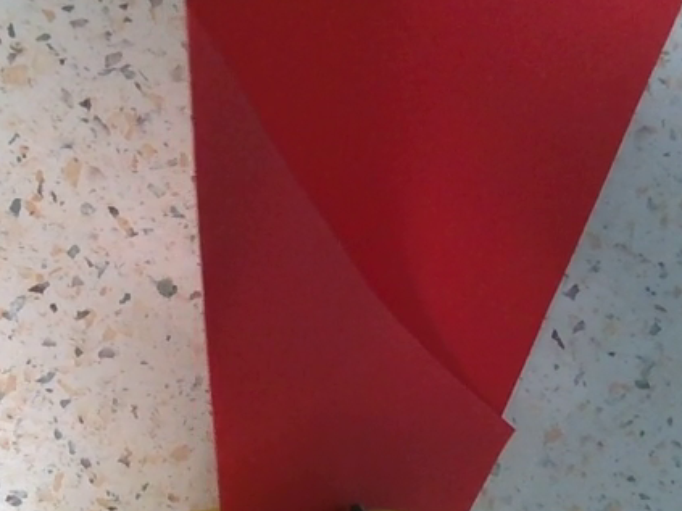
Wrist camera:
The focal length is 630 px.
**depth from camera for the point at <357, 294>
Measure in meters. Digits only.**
0.119

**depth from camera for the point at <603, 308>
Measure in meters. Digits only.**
0.133

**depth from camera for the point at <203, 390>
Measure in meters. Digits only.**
0.115

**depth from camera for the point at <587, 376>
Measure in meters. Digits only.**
0.131

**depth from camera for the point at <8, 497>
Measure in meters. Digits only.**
0.105

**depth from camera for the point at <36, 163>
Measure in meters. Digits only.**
0.113

